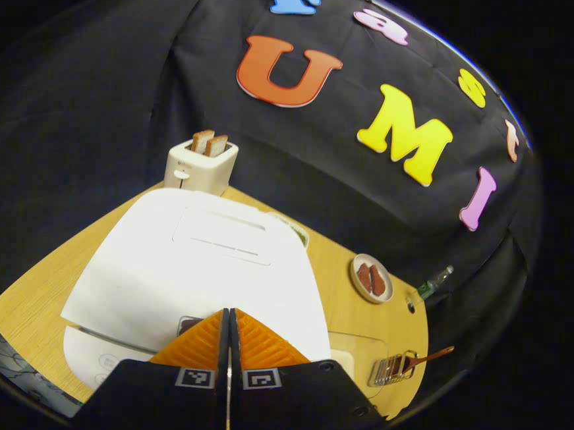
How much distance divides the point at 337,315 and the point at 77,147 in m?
0.922

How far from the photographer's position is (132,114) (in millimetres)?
492

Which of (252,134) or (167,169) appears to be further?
(252,134)

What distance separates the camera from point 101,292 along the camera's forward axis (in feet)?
0.361

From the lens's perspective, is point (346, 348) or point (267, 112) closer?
point (346, 348)

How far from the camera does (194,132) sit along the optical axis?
2.077 feet

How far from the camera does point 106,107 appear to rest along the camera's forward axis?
0.383 metres

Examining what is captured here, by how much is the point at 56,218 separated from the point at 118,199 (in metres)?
0.300

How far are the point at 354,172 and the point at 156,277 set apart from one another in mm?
681

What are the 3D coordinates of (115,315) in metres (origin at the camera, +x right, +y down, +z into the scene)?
(-0.127, 0.090, 0.104)

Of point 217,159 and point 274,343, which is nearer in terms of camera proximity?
point 274,343

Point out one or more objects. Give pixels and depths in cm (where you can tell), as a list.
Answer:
- rice cooker (198, 268): 19.0 cm
- small dark button (187, 324)

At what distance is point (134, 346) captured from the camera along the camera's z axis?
0.093 meters

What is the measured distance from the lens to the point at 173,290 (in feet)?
0.511

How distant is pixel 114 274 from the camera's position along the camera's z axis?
130mm

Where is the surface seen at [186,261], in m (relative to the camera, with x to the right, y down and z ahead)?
(-0.099, 0.054, 0.190)

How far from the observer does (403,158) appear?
64.6 centimetres

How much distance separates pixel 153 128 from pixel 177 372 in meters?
0.834
